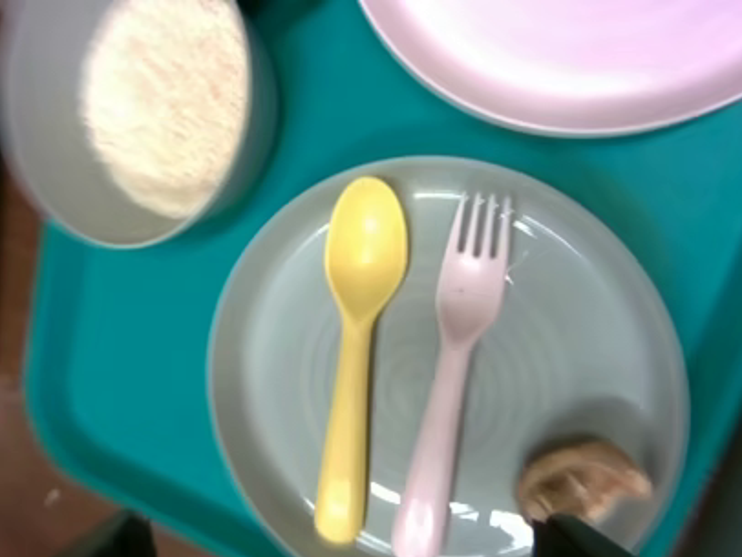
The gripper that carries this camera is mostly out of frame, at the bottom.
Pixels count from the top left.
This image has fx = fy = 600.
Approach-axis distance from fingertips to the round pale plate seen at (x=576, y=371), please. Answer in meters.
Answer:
0.126 meters.
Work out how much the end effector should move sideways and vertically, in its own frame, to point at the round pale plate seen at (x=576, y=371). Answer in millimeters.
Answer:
Shift 88 millimeters right and 38 millimeters down.
